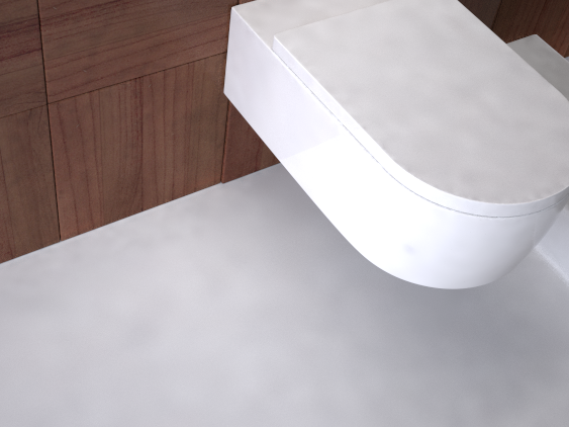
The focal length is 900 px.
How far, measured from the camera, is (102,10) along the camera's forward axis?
125 centimetres

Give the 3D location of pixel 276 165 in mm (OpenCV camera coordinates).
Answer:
(-16, -93, 1737)

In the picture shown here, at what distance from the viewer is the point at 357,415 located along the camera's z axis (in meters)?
1.40

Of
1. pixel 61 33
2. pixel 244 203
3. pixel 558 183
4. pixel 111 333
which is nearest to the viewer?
pixel 558 183

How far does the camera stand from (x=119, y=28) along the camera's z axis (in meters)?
1.29

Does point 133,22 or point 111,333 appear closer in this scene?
point 133,22

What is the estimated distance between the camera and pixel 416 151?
1171mm

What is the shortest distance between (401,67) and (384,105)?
0.30ft

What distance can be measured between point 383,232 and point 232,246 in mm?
424

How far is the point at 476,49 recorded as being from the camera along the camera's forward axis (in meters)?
1.34

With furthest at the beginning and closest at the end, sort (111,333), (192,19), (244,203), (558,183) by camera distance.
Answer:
1. (244,203)
2. (111,333)
3. (192,19)
4. (558,183)

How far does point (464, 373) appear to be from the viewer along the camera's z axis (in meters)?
1.47

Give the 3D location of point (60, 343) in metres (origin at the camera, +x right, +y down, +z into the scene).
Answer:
(-0.35, 0.20, 1.42)

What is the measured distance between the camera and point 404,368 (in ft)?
4.81

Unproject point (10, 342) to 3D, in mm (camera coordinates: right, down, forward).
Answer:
(-427, 200, 1414)

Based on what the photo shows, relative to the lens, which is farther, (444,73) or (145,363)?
(145,363)

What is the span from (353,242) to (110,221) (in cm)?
49

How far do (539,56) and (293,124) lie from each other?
2.11 ft

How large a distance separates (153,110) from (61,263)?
1.01ft

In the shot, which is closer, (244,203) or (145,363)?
(145,363)

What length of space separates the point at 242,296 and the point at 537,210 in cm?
56

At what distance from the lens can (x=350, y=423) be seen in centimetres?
139

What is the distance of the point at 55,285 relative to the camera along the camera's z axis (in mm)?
1494
